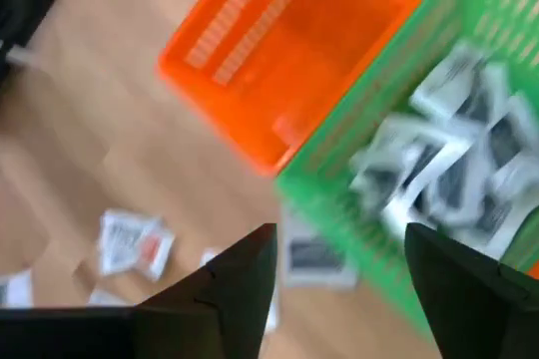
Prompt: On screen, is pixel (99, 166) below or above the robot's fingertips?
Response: Above.

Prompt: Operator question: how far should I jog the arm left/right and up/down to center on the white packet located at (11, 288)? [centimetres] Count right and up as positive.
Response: (-28.8, -14.0)

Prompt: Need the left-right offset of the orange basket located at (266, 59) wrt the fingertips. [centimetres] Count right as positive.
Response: -4.6

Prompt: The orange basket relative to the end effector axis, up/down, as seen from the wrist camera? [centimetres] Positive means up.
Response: 5.5

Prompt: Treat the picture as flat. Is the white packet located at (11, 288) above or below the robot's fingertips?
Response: Below.

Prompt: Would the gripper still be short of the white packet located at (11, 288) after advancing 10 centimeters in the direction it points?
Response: Yes.

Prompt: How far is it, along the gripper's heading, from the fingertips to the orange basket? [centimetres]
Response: 15.4

